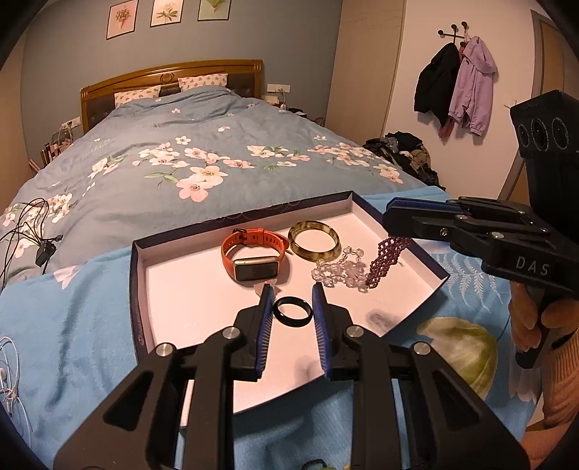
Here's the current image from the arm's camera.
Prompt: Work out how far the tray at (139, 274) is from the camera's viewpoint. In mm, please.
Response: ~184 mm

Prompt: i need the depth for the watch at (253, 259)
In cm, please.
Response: ~20.3 cm

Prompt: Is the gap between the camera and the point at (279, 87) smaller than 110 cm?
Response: No

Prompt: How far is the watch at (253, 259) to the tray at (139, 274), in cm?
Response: ~12.2 cm

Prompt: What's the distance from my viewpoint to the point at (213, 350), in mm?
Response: ~67 mm

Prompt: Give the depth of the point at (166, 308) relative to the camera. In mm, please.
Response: ~175 mm

